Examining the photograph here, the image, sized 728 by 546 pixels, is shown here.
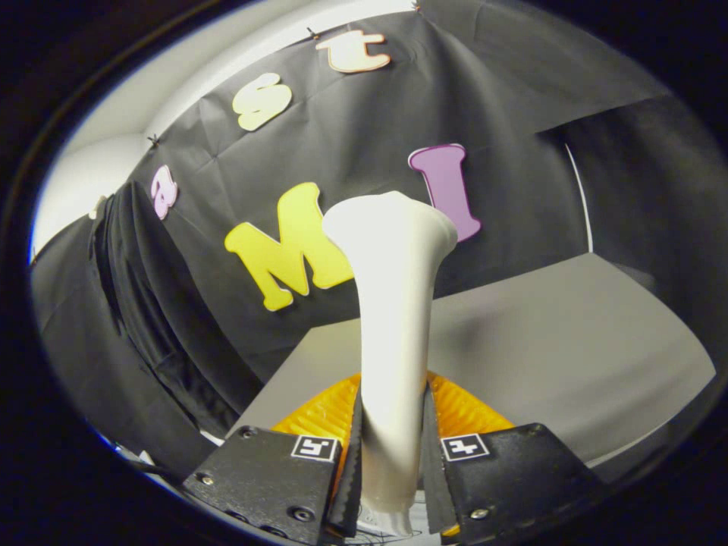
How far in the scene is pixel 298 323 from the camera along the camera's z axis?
2.318ft

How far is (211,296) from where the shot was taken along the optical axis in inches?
28.80

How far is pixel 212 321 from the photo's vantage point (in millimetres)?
355

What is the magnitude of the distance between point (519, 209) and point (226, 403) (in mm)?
790

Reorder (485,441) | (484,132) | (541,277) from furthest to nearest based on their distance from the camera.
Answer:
(484,132), (541,277), (485,441)

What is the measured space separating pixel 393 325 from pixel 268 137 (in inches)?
27.88

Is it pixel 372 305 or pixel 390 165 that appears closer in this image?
pixel 372 305

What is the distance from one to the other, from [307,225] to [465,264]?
43.1 cm

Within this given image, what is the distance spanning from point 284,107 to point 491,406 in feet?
2.772

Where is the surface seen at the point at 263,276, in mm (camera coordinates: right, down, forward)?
(-293, 10, 669)

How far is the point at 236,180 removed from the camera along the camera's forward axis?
0.603 m

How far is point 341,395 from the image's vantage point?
111mm

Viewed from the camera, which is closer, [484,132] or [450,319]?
[450,319]

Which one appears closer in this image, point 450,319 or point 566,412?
point 566,412

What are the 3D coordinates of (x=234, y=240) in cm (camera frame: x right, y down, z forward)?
(-38.8, -10.9, 64.8)

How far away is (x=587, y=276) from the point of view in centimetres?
23.2

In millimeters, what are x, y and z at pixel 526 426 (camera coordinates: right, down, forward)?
(57, 66, 56)

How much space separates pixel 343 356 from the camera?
32.5 cm

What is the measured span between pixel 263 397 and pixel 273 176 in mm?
594

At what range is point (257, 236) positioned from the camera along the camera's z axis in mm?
632

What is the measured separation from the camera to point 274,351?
75.8 cm

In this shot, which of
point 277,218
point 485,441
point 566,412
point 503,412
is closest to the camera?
point 485,441

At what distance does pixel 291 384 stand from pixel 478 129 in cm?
71.2
